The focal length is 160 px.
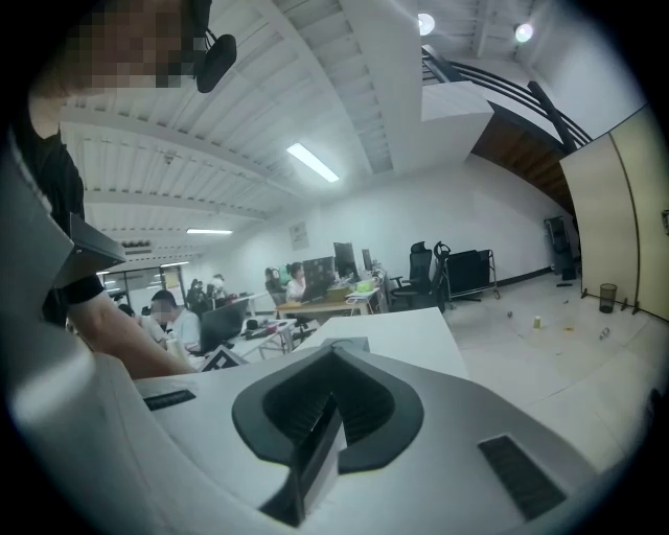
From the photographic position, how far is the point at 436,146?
2339 mm

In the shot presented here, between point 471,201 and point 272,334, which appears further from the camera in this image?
point 471,201

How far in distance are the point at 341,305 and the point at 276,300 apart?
1.555 metres

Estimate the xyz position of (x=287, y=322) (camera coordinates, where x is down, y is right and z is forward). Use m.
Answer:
(0.499, -0.373, 1.325)

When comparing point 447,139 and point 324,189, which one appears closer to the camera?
point 447,139

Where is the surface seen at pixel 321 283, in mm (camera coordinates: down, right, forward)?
(213, -106, 1884)

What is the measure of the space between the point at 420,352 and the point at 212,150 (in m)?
3.391

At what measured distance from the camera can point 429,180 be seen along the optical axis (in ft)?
10.663

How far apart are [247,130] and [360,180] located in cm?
294.1

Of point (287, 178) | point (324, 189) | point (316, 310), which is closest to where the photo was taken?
point (316, 310)

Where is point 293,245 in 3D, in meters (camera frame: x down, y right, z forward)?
(-0.638, -1.121, 4.682)

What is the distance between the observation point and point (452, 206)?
10.158ft

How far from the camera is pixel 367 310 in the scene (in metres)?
1.558

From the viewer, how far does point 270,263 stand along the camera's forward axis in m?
5.051

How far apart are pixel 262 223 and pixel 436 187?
17.302 feet

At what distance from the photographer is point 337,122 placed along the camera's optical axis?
210.7cm

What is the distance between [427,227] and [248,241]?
5702mm

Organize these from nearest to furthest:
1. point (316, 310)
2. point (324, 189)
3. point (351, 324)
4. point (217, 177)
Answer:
1. point (351, 324)
2. point (316, 310)
3. point (217, 177)
4. point (324, 189)

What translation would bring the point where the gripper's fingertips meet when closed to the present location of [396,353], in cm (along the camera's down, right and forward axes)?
(30.9, 28.1, 46.6)

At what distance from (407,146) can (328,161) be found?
1.702 metres

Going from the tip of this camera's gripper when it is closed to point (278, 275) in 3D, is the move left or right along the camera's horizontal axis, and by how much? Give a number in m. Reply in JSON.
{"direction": "left", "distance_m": 0.958}

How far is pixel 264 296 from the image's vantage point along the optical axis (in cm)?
505.2

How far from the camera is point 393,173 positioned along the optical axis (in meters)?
3.570

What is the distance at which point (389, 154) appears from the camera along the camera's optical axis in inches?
126.19

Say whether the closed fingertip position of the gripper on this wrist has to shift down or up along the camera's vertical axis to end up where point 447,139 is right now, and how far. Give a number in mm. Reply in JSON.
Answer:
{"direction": "up", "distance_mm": 2423}

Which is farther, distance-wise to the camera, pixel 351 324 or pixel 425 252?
pixel 425 252

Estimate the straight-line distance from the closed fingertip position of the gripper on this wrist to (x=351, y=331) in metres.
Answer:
0.858
